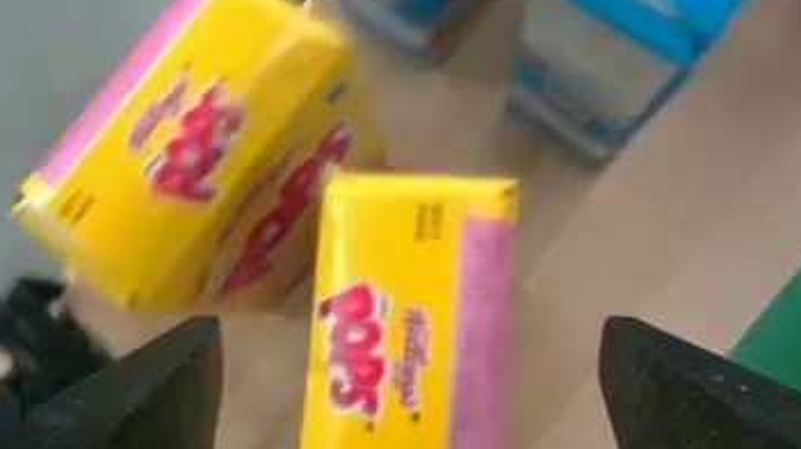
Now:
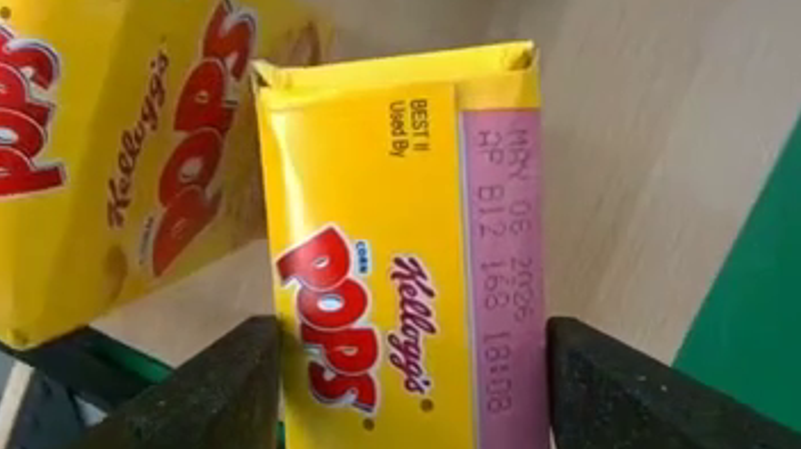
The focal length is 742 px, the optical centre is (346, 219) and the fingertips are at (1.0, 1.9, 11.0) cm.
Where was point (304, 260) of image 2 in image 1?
[341, 303]
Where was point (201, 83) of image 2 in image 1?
[306, 170]
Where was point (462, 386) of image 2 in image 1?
[442, 406]
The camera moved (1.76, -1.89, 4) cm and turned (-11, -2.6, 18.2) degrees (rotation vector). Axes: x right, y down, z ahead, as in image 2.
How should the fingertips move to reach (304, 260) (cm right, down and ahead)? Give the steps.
Match in image 1: (341, 303)
Lens distortion: small
Corrected for the turn = (341, 303) rotated by (11, 2.6, -18.2) degrees = (378, 154)
Parallax in y = 154 - 260 = -106 px
Pixels from centre = 154 - 219 = -65 px
Depth = (focal length × move down - pixels from centre × move ahead) / parallax = (742 × (-1.89) - (-65) × 4) / (-106) = (-1402.38 - (-260)) / (-106) = -1142.38 / (-106) = 10.8 cm
Right of the camera = (x - centre x) × depth / focal length = (304 - 346) × 10.8 / 742 = -0.6 cm
Down from the camera = (y - centre y) × depth / focal length = (260 - 219) × 10.8 / 742 = 0.6 cm
Offset = (right, down, depth) - fingertips = (-0.6, 0.6, 10.8) - (1.0, 1.9, 11.0) = (-1.6, -1.3, -0.2) cm
Between the fingers? maybe
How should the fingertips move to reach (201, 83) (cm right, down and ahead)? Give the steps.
Match in image 1: (306, 170)
Lens distortion: small
Corrected for the turn = (306, 170) rotated by (11, 2.6, -18.2) degrees = (302, 36)
Parallax in x = 302 - 201 = 101 px
Pixels from centre = 302 - 346 = -44 px
Depth = (focal length × move right - pixels from centre × move ahead) / parallax = (742 × 1.76 - (-44) × 4) / 101 = (1305.92 - (-176)) / 101 = 1481.92 / 101 = 14.7 cm
Right of the camera = (x - centre x) × depth / focal length = (201 - 346) × 14.7 / 742 = -2.9 cm
Down from the camera = (y - centre y) × depth / focal length = (83 - 219) × 14.7 / 742 = -2.7 cm
Offset = (right, down, depth) - fingertips = (-2.9, -2.7, 14.7) - (1.0, 1.9, 11.0) = (-3.9, -4.6, 3.7) cm
Between the fingers? no
